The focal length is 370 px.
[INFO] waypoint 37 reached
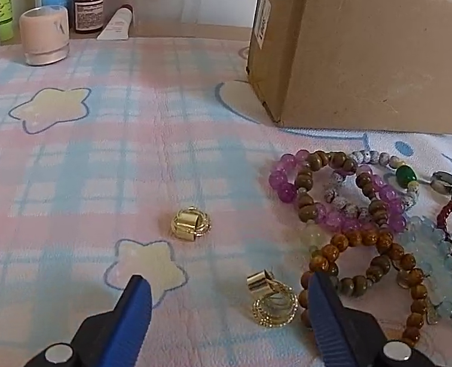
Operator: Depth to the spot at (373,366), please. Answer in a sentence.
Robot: From the look of it, the spot at (373,366) is 0.066 m from the camera.
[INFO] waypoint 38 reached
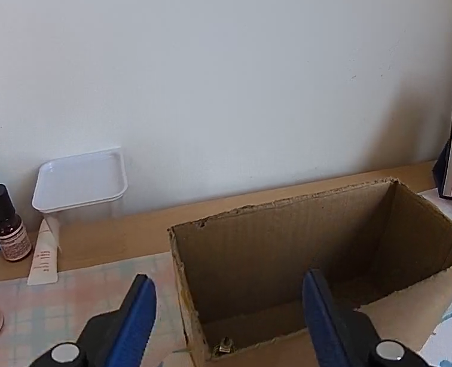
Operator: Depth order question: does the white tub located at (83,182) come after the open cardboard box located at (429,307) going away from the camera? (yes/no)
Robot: Yes
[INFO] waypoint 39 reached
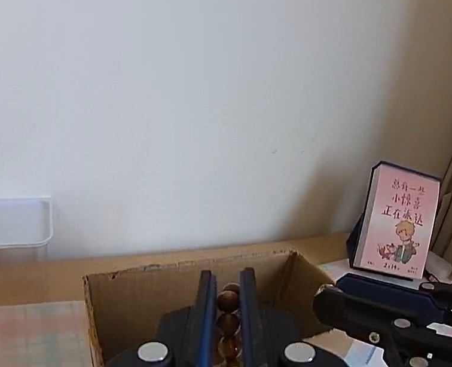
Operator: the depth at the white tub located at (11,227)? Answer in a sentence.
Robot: The estimated depth of the white tub located at (11,227) from the camera is 0.328 m.
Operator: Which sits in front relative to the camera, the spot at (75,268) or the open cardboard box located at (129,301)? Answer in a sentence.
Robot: Out of the spot at (75,268) and the open cardboard box located at (129,301), closest to the camera is the open cardboard box located at (129,301).
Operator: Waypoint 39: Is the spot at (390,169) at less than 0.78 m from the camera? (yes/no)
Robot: Yes
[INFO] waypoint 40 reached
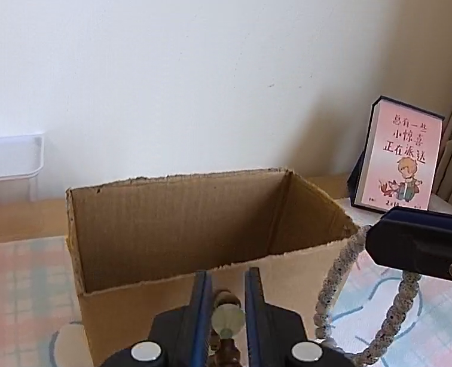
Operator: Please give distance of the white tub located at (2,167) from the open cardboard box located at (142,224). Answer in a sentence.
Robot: distance from the white tub located at (2,167) to the open cardboard box located at (142,224) is roughly 0.172 m
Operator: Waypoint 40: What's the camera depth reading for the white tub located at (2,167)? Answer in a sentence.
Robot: From the lens, the white tub located at (2,167) is about 0.311 m away.
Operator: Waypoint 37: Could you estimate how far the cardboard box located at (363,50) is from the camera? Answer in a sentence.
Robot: From the look of it, the cardboard box located at (363,50) is 0.215 m from the camera.
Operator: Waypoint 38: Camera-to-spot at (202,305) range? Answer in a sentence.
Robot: The spot at (202,305) is at a depth of 0.266 m.
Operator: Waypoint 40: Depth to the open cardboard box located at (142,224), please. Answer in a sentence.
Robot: The open cardboard box located at (142,224) appears at a camera distance of 0.259 m.
